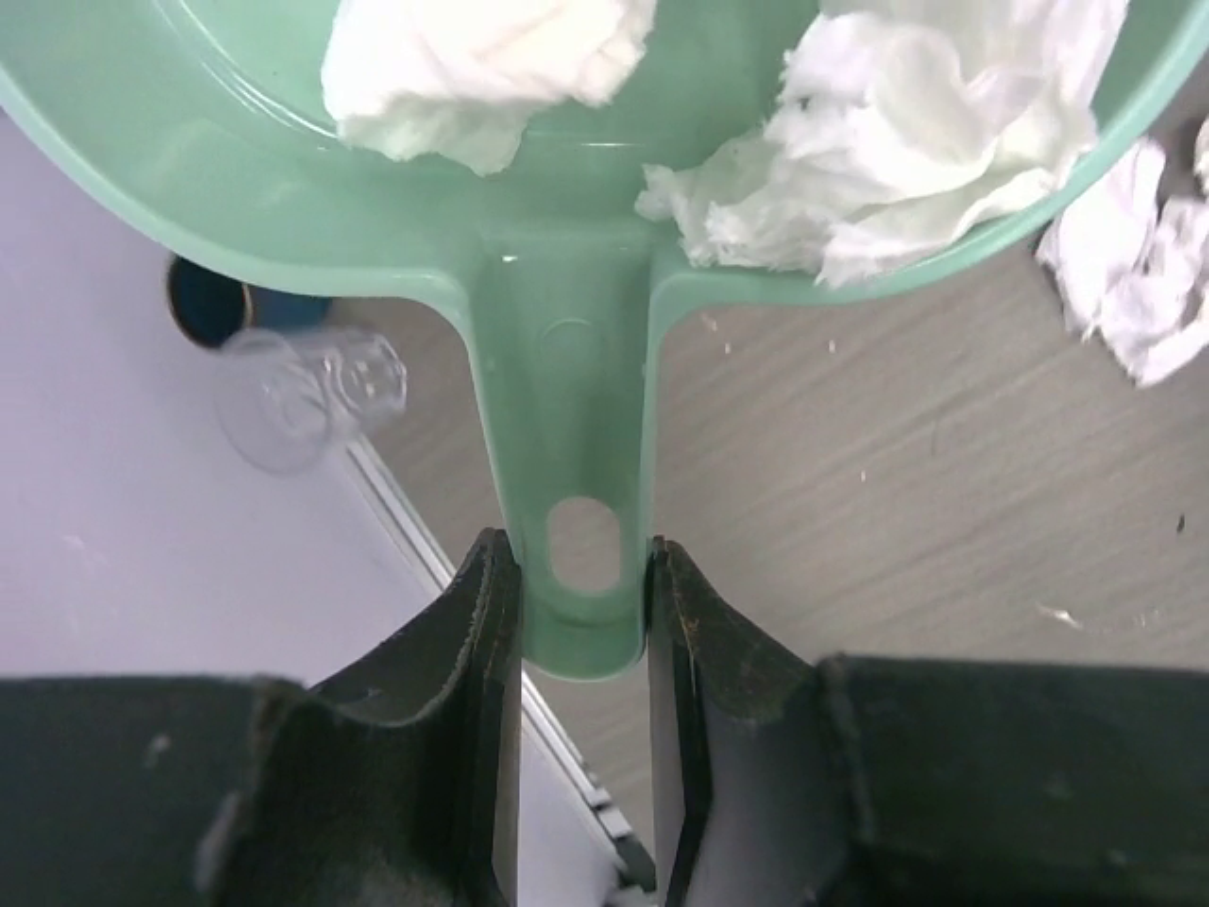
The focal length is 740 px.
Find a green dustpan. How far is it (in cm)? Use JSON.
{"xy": [178, 104], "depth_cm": 9.4}
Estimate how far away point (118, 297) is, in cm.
48.9
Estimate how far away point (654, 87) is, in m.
0.098
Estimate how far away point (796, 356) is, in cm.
40.0
